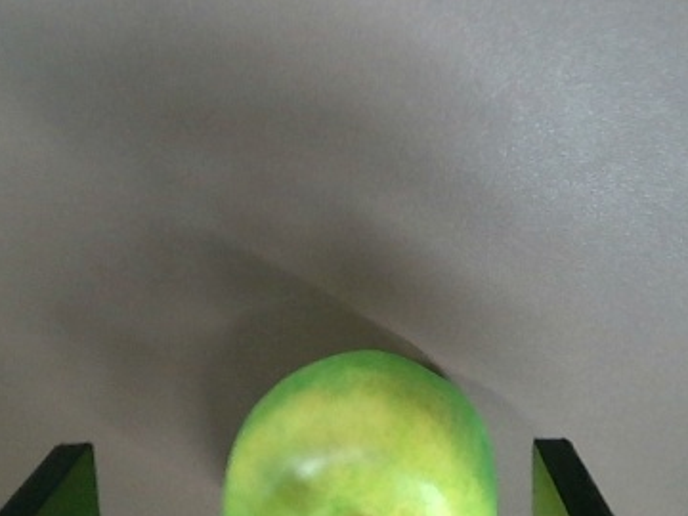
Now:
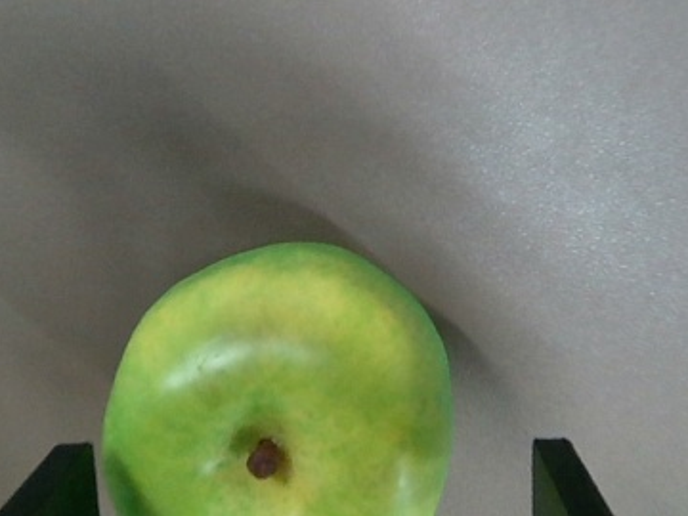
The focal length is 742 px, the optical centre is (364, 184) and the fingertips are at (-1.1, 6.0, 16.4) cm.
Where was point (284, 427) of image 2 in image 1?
out of view
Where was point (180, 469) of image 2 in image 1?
out of view
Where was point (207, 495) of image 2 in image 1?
out of view
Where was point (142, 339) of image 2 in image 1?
[238, 468]
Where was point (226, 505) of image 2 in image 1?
out of view
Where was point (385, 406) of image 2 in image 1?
[437, 493]
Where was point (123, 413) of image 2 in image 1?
out of view
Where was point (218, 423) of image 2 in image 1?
out of view
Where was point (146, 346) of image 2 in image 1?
[242, 474]
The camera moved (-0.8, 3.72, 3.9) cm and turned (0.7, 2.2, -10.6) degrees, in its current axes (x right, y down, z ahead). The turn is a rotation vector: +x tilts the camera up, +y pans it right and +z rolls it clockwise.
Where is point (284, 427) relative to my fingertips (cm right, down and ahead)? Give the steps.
In image 1: out of view, so can't triangulate
Depth ≈ 14.4 cm
Right of the camera = (x − centre x) × depth / focal length = (284 − 364) × 14.4 / 742 = -1.6 cm
Down from the camera = (y − centre y) × depth / focal length = (427 − 184) × 14.4 / 742 = 4.7 cm
Offset = (right, down, depth) − fingertips = (-1.6, 4.7, 14.4) − (-1.1, 6.0, 16.4) = (-0.5, -1.3, -2.0) cm
Would the fingertips close on that exact spot? maybe
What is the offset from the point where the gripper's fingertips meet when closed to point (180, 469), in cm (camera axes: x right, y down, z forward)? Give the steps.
In image 1: out of view, so can't triangulate
Depth ≈ 14.4 cm
Right of the camera = (x − centre x) × depth / focal length = (180 − 364) × 14.4 / 742 = -3.6 cm
Down from the camera = (y − centre y) × depth / focal length = (469 − 184) × 14.4 / 742 = 5.5 cm
Offset = (right, down, depth) − fingertips = (-3.6, 5.5, 14.4) − (-1.1, 6.0, 16.4) = (-2.5, -0.5, -2.0) cm
Would the fingertips close on that exact spot? maybe
